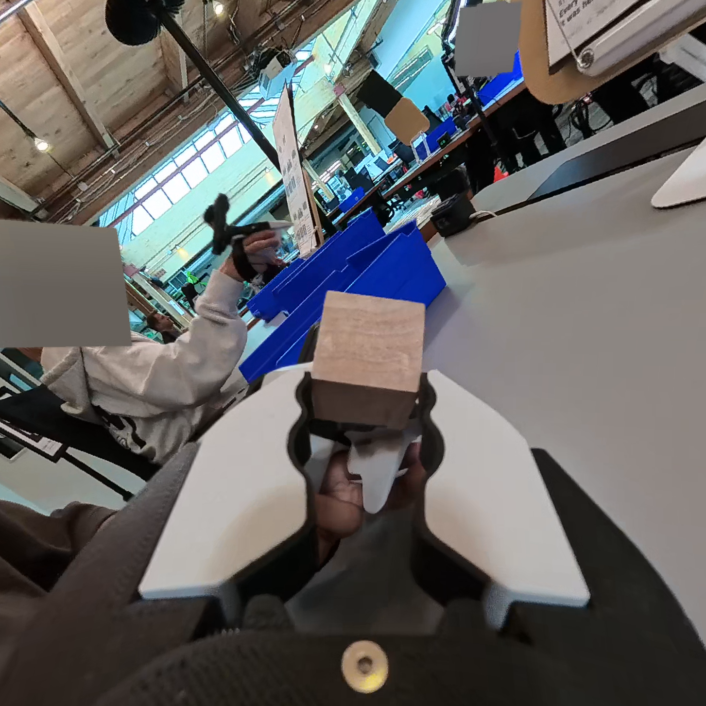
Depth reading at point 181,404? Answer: 999 millimeters
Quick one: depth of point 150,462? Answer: 1078 millimeters
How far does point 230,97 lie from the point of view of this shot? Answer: 1847 millimeters
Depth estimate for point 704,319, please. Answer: 227 millimeters
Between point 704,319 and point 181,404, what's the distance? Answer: 1014 millimeters
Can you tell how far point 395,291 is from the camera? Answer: 530 millimeters
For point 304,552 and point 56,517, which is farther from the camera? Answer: point 56,517
